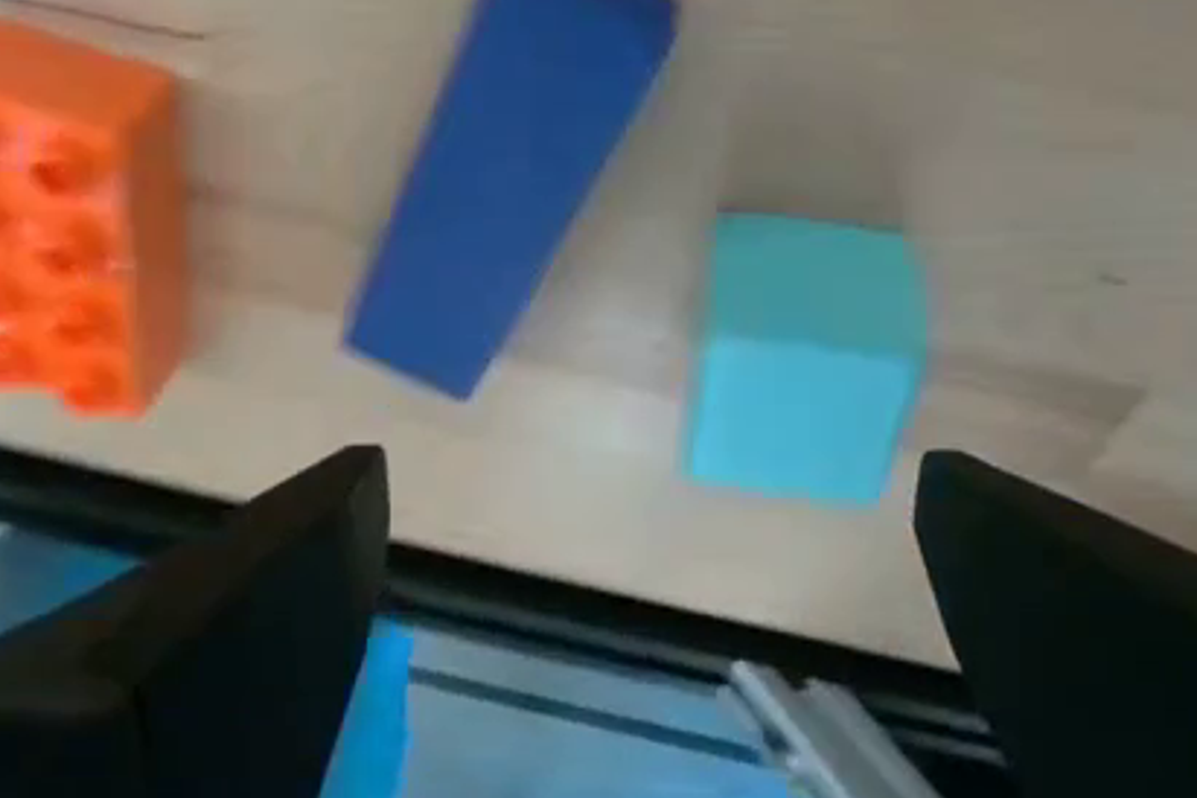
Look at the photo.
Tell me how wide the teal block near (814, 342) is. Use cm. Roughly is fine. Tell me briefly. About 3cm across.
Estimate the distance that separates the orange block near (42, 115) and the purple-blue block near (566, 42). Use cm. Roughly is fine. Tell me briefly. Somewhere around 7cm.
